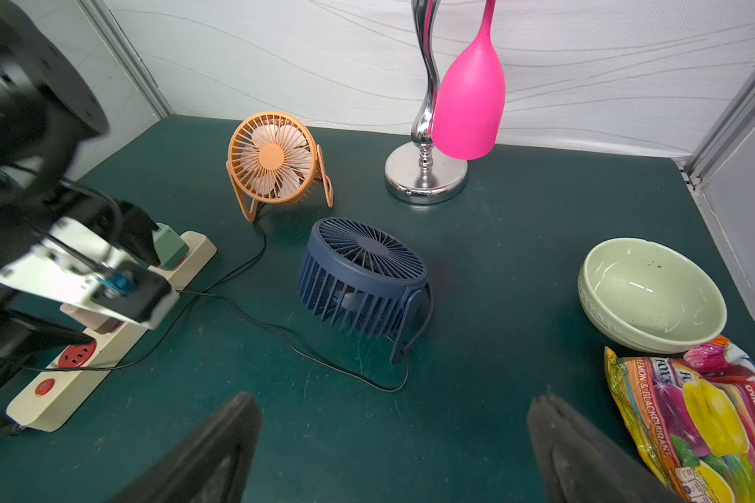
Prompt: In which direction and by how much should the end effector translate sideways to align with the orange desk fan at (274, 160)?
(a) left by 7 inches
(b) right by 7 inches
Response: (a)

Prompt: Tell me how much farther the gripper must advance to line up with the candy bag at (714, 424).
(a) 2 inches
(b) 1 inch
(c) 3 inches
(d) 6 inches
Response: (c)

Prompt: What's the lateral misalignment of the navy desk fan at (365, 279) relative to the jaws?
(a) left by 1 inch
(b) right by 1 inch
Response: (a)

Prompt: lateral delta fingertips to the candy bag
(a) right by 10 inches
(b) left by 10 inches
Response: (a)

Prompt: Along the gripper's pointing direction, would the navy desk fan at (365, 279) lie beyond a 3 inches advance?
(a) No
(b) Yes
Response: (b)

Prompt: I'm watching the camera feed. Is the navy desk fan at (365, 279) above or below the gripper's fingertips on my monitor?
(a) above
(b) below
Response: (a)

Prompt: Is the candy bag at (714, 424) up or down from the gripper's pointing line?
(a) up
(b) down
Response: (b)

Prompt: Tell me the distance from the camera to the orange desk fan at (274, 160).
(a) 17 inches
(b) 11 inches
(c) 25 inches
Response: (a)

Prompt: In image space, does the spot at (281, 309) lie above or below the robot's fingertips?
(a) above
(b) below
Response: (a)

